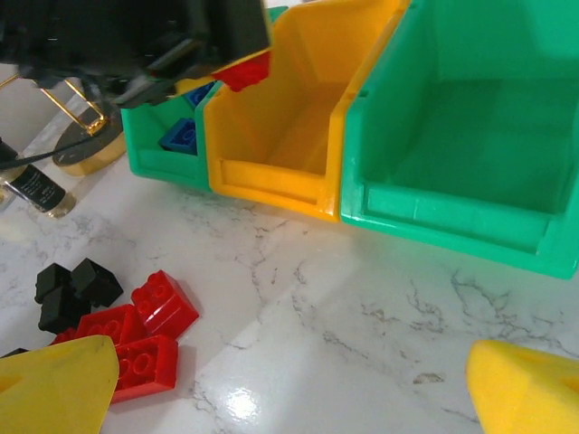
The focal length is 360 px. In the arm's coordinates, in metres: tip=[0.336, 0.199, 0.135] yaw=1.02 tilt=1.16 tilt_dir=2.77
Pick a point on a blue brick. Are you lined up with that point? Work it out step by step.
Blue brick: at (179, 139)
Going straight down, the gripper lands at: (382, 431)
Error right in the image ≈ -0.145 m
Error up in the image ≈ 0.245 m
Image right, in the arm's axes = (cos(yaw), sin(yaw)) = (cos(1.02), sin(1.02)) = (0.523, 0.852)
Image up, in the arm's axes = (-sin(yaw), cos(yaw)) = (-0.852, 0.523)
Move = error right × image right + error up × image up = -0.145 × (0.523, 0.852) + 0.245 × (-0.852, 0.523) = (-0.285, 0.005) m
New position = tip + move = (0.336, 0.199) + (-0.285, 0.005) = (0.051, 0.204) m
Distance to move = √((-0.285)² + 0.005²) = 0.285 m
Lined up (within 0.02 m)? 0.285 ≥ 0.02, so no
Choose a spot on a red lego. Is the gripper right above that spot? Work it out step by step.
Red lego: at (167, 314)
Going straight down, the gripper lands at: (382, 431)
Error right in the image ≈ -0.136 m
Error up in the image ≈ 0.077 m
Image right, in the arm's axes = (cos(yaw), sin(yaw)) = (cos(1.02), sin(1.02)) = (0.523, 0.852)
Image up, in the arm's axes = (-sin(yaw), cos(yaw)) = (-0.852, 0.523)
Move = error right × image right + error up × image up = -0.136 × (0.523, 0.852) + 0.077 × (-0.852, 0.523) = (-0.137, -0.076) m
New position = tip + move = (0.336, 0.199) + (-0.137, -0.076) = (0.199, 0.123) m
Distance to move = √((-0.137)² + (-0.076)²) = 0.157 m
Lined up (within 0.02 m)? 0.157 ≥ 0.02, so no
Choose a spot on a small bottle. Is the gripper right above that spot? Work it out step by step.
Small bottle: at (24, 181)
Going straight down, the gripper lands at: (382, 431)
Error right in the image ≈ -0.334 m
Error up in the image ≈ 0.243 m
Image right, in the arm's axes = (cos(yaw), sin(yaw)) = (cos(1.02), sin(1.02)) = (0.523, 0.852)
Image up, in the arm's axes = (-sin(yaw), cos(yaw)) = (-0.852, 0.523)
Move = error right × image right + error up × image up = -0.334 × (0.523, 0.852) + 0.243 × (-0.852, 0.523) = (-0.382, -0.157) m
New position = tip + move = (0.336, 0.199) + (-0.382, -0.157) = (-0.046, 0.042) m
Distance to move = √((-0.382)² + (-0.157)²) = 0.413 m
Lined up (within 0.02 m)? 0.413 ≥ 0.02, so no
